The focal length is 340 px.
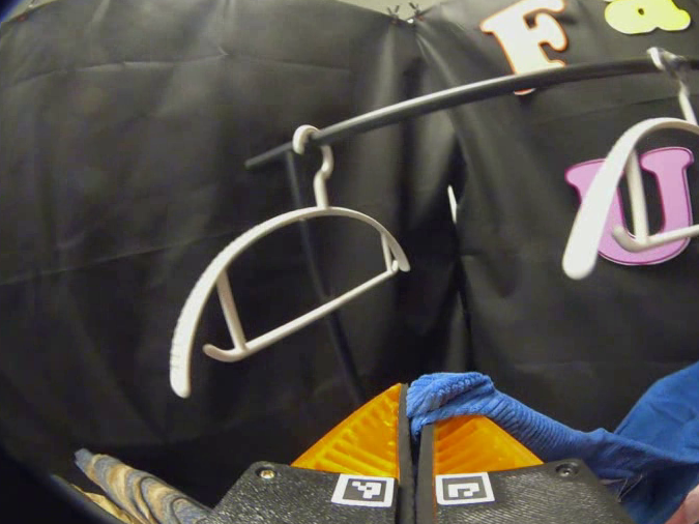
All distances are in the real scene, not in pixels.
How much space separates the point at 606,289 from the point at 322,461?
30.87 inches

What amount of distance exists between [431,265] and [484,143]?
0.407m

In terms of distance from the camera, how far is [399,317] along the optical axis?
746mm

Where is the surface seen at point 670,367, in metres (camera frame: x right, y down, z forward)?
(0.719, 0.321, 0.462)

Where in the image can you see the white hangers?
[292, 281]

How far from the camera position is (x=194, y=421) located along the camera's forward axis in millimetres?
472

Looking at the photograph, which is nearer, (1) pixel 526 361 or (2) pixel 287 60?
(2) pixel 287 60

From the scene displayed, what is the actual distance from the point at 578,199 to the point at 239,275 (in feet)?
2.403

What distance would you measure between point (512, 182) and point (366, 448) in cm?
82.3

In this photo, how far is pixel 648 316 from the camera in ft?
1.685

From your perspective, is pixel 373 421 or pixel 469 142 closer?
pixel 373 421

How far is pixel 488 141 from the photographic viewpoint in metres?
0.771

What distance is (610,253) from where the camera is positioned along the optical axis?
22.76 inches

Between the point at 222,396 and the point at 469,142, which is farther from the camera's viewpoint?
the point at 469,142

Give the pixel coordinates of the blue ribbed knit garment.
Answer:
(664,419)

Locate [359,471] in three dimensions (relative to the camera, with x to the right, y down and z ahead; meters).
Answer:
(-0.001, 0.073, 0.083)

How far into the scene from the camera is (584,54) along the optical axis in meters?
0.470

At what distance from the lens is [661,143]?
415 millimetres

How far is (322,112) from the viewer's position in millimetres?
638
